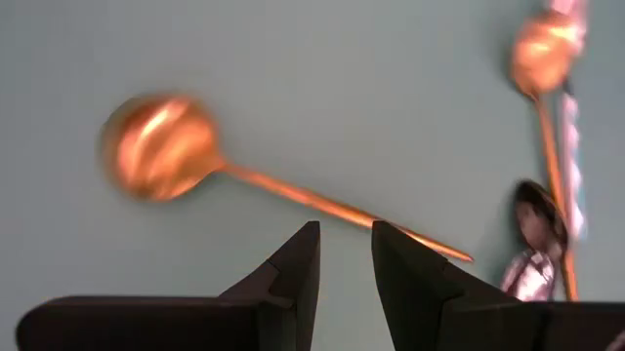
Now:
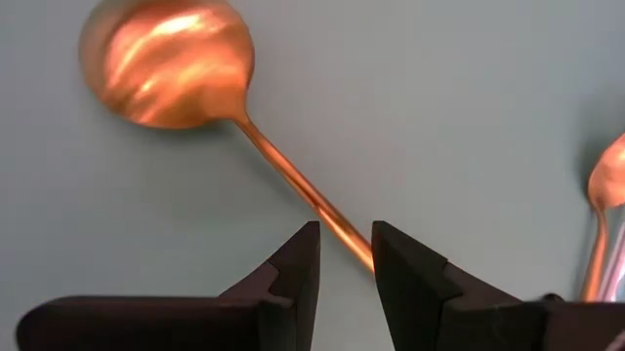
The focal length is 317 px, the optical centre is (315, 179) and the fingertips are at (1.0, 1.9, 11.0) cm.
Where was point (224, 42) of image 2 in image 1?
[189, 120]
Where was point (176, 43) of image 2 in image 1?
[159, 134]
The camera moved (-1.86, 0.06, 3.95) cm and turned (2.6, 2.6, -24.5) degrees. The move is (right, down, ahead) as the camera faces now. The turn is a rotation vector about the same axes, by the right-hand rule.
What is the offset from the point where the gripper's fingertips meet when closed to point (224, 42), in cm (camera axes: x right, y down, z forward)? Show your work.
In image 1: (189, 120)
Lens distortion: small
Corrected for the turn = (189, 120) rotated by (-2.6, -2.6, 24.5) degrees = (207, 83)
Shift in y = 83 - 42 = 41 px
Pixels from centre = 83 - 179 = -96 px
Depth = (focal length * move down - pixels from centre * move ahead) / shift = (317 * 0.06 - (-96) * 3.95) / 41 = (19.02 - (-379.2)) / 41 = 398.22 / 41 = 9.7 cm
Right of the camera = (x - centre x) * depth / focal length = (224 - 315) * 9.7 / 317 = -2.8 cm
Down from the camera = (y - centre y) * depth / focal length = (42 - 179) * 9.7 / 317 = -4.2 cm
From the fingertips = (right, down, depth) - fingertips = (-2.8, -4.2, 9.7) - (1.0, 1.9, 11.0) = (-3.8, -6.1, -1.3) cm
If I closed now, would that point be between the fingertips? no
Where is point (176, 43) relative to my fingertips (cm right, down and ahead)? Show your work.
In image 1: (159, 134)
Lens distortion: small
Corrected for the turn = (159, 134) rotated by (-2.6, -2.6, 24.5) degrees = (173, 83)
Shift in y = 83 - 43 = 40 px
Pixels from centre = 83 - 179 = -96 px
Depth = (focal length * move down - pixels from centre * move ahead) / shift = (317 * 0.06 - (-96) * 3.95) / 40 = (19.02 - (-379.2)) / 40 = 398.22 / 40 = 10.0 cm
Right of the camera = (x - centre x) * depth / focal length = (176 - 315) * 10.0 / 317 = -4.4 cm
Down from the camera = (y - centre y) * depth / focal length = (43 - 179) * 10.0 / 317 = -4.3 cm
From the fingertips = (right, down, depth) - fingertips = (-4.4, -4.3, 10.0) - (1.0, 1.9, 11.0) = (-5.4, -6.2, -1.0) cm
If I closed now, would that point be between the fingertips? no
